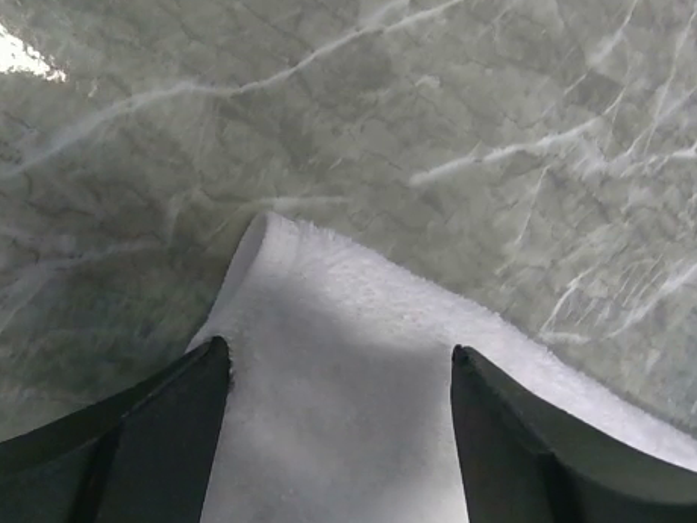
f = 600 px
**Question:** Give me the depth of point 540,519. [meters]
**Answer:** Around 0.075 meters

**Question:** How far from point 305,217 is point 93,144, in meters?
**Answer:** Around 0.055 meters

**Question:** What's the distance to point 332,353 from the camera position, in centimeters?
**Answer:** Around 14.7 centimeters

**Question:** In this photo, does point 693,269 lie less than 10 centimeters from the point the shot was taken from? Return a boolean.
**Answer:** False

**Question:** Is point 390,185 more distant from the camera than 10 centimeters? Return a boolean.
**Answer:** True

